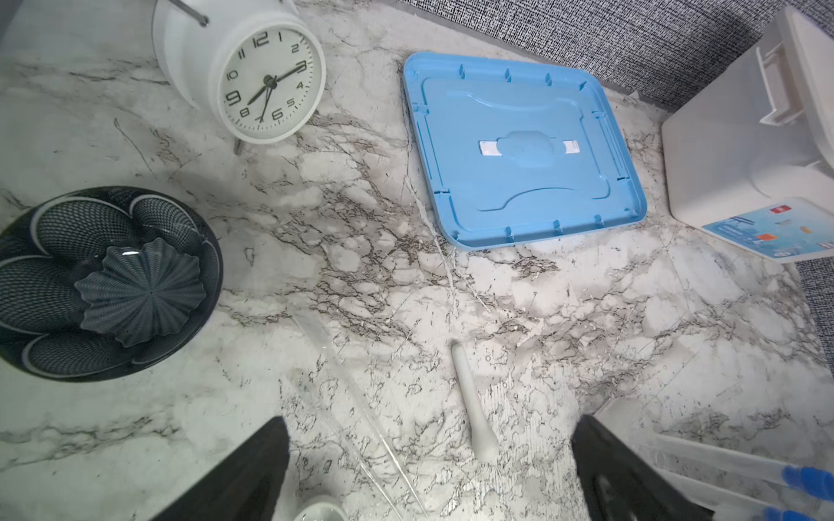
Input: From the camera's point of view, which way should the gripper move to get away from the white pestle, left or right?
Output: left
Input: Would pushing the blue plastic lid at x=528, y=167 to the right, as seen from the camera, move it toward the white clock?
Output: no
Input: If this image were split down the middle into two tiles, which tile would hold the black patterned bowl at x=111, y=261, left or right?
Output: left
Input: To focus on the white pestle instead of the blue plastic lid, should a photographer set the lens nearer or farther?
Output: nearer
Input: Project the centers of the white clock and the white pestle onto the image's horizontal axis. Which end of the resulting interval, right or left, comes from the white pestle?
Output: right
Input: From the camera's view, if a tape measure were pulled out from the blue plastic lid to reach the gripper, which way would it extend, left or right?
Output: left
